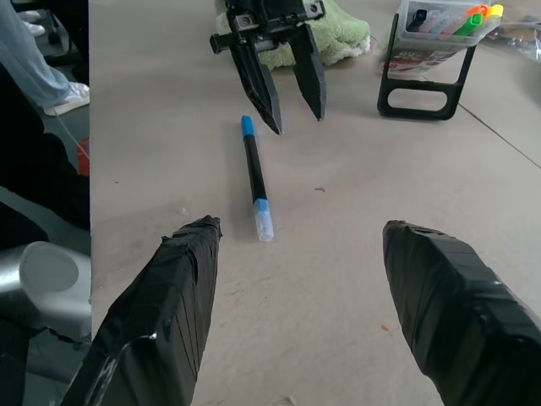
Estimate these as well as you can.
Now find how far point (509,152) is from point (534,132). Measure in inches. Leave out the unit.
1.9
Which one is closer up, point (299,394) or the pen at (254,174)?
point (299,394)
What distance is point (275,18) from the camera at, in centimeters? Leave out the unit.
22.7
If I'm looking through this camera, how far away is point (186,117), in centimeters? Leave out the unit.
31.7
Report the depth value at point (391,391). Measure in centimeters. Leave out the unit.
15.9
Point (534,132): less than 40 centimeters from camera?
Yep
